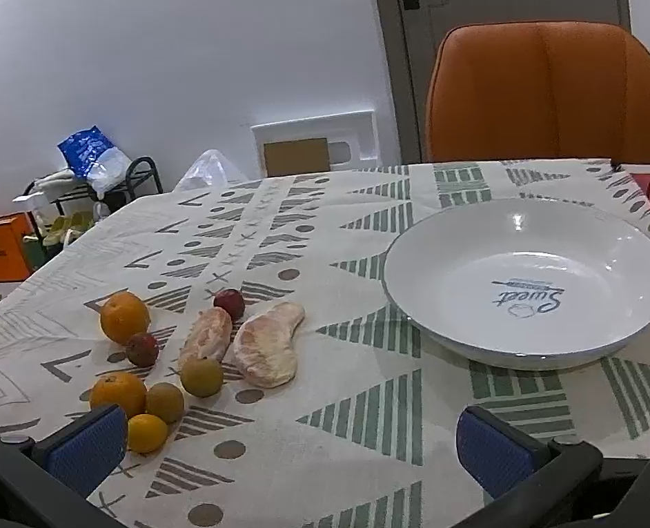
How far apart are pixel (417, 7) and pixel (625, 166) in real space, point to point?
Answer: roughly 1278 mm
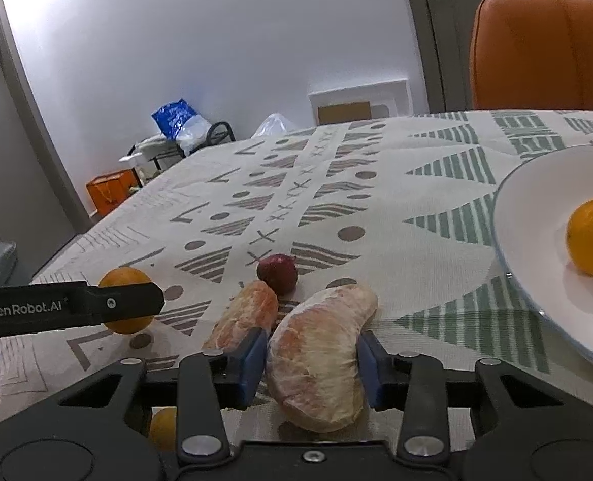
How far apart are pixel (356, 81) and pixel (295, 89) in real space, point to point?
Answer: roughly 296 mm
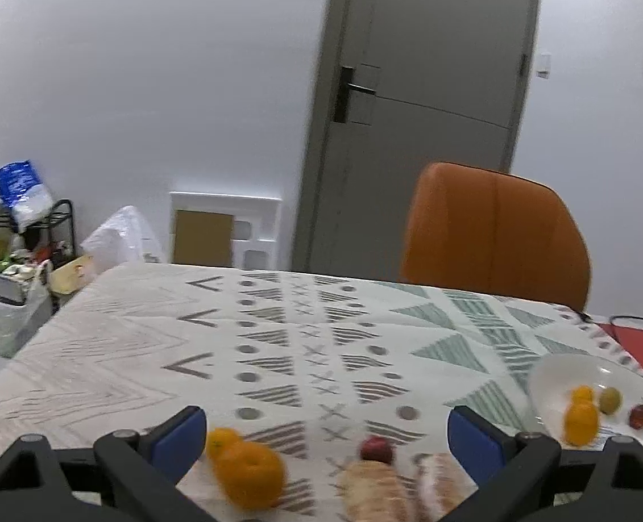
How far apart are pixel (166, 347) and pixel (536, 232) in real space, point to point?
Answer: roughly 786 mm
